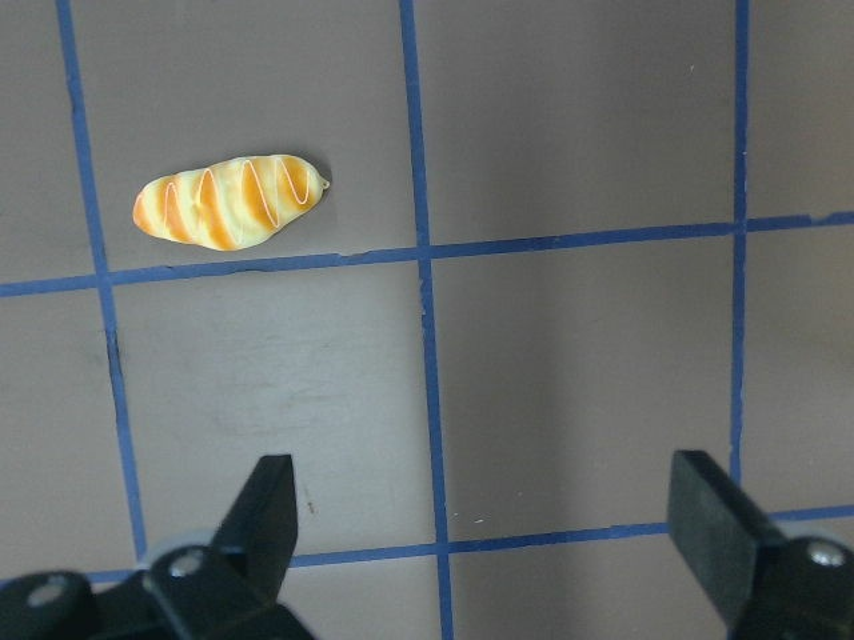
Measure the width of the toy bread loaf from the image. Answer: 5.9 cm
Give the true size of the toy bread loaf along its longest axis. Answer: 13.6 cm
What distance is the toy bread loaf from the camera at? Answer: 42.0 cm
